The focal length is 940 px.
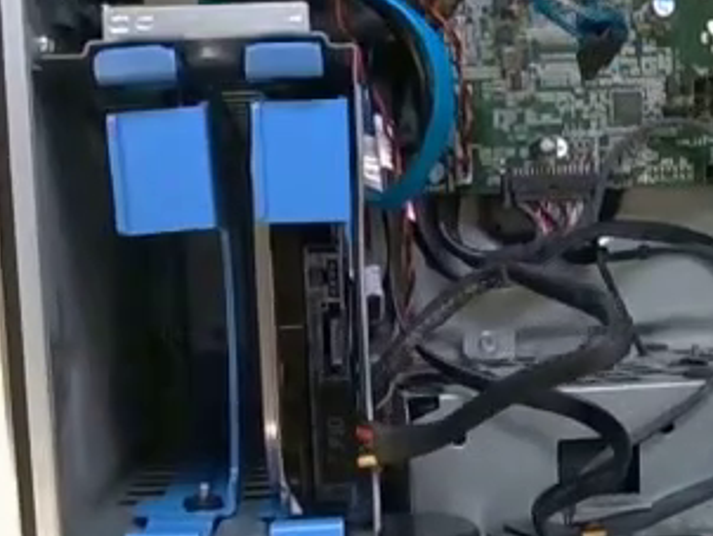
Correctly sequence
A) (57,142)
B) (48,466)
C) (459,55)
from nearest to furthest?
(48,466) < (57,142) < (459,55)

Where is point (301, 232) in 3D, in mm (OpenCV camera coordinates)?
(-12, -8, 210)

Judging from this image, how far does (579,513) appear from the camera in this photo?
26.0 centimetres

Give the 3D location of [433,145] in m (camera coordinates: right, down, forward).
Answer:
(0.020, -0.032, 0.247)

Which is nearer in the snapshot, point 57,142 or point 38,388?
point 38,388

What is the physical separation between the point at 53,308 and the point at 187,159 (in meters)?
0.044

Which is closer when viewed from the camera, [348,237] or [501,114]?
[348,237]

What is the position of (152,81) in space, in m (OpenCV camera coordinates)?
(-0.043, -0.039, 0.200)

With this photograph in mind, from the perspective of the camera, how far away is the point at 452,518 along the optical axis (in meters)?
0.242

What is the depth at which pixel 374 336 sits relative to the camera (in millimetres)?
238

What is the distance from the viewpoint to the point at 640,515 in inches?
10.08

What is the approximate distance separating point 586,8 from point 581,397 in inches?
6.05

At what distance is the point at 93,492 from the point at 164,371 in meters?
0.110

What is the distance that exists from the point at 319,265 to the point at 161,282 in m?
0.146

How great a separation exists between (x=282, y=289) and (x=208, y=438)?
13.4 cm

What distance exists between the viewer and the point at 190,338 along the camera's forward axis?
0.351 meters

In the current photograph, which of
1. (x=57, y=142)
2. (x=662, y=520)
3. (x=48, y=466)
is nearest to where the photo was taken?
(x=48, y=466)

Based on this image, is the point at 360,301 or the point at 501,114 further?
the point at 501,114

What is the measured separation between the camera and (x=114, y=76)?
7.80 inches

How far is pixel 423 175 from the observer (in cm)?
25.4

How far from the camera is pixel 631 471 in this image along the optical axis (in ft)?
0.879

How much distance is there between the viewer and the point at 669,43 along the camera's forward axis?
0.350 meters

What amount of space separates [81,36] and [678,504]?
19.9cm
